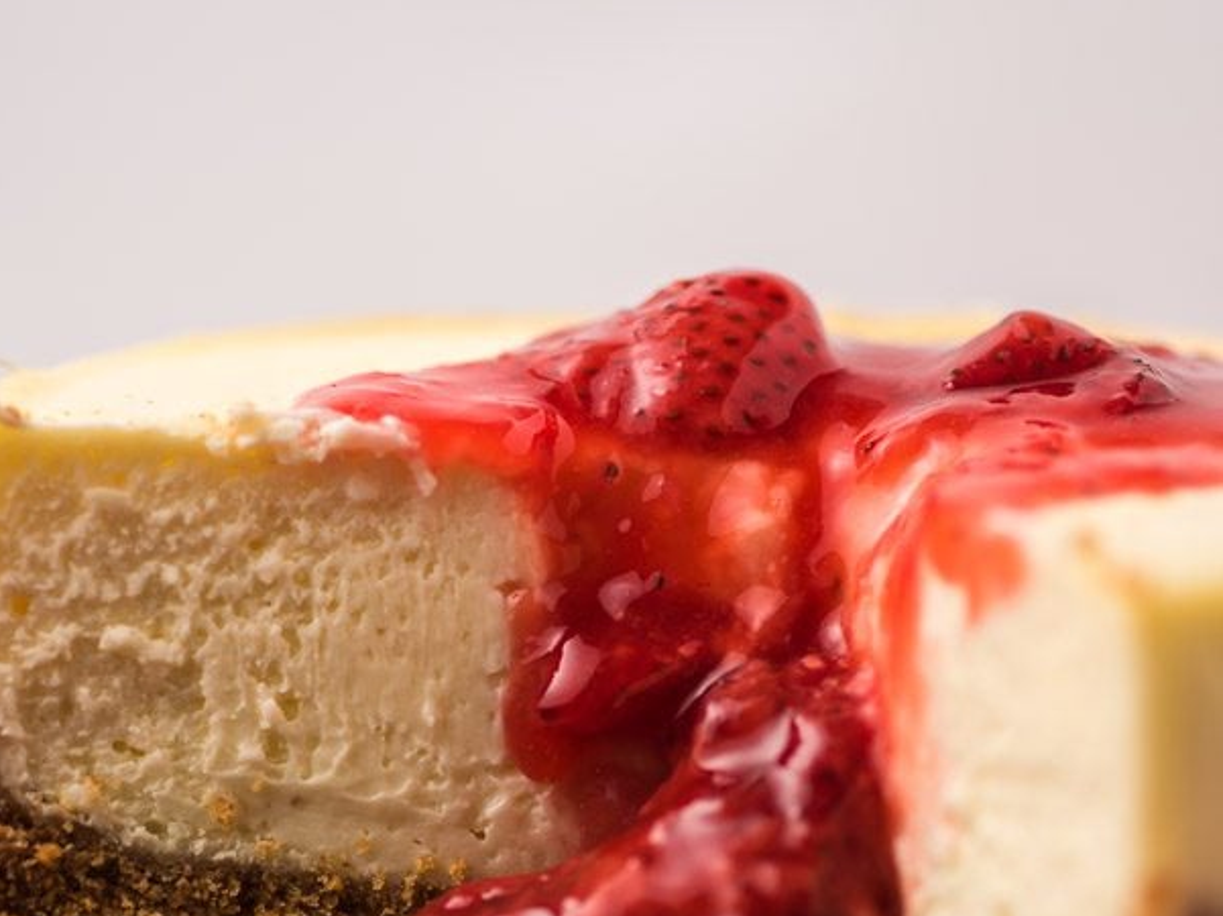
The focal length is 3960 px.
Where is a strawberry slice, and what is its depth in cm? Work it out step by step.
Position in the image: (696, 363)
Endpoints: (542, 375), (827, 338)
Size in the image = √((827 − 542)² + (375 − 338)²) = 287 px
True size ≈ 2.8 cm
Distance from the camera = focal length × true size / size in the image = 3960 × 2.8 / 287 = 38.6 cm
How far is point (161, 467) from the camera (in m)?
0.378
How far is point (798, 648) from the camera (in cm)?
37.7
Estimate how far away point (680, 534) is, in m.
0.380
